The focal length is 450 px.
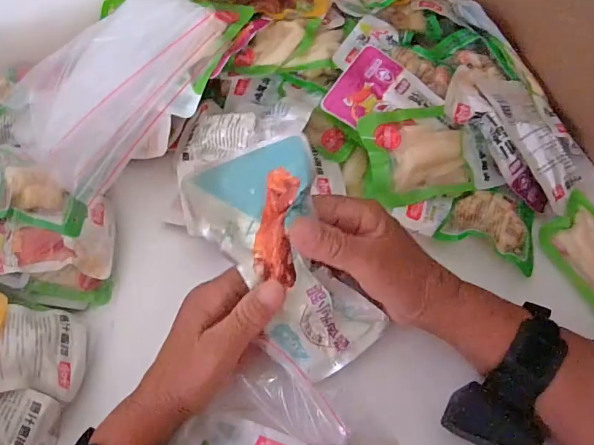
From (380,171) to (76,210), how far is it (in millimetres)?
260

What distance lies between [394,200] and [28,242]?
305 mm

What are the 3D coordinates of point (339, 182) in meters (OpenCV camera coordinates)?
(0.036, -0.034, 0.380)

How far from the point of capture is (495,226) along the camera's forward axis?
1.087ft

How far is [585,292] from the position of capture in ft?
1.02

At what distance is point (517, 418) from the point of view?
0.25 meters

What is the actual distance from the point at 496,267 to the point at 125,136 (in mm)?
328

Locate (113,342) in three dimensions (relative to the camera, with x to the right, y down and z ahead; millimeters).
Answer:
(-154, 100, 345)

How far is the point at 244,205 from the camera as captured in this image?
267mm

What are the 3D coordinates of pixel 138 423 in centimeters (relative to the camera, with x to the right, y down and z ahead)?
(-9.7, 12.5, 24.6)

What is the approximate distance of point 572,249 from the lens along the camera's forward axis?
33.1 centimetres

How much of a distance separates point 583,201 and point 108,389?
451 millimetres

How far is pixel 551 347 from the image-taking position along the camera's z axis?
9.62 inches

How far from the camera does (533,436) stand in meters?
0.24

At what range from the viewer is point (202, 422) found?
28.5 centimetres

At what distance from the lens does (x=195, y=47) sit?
0.39m
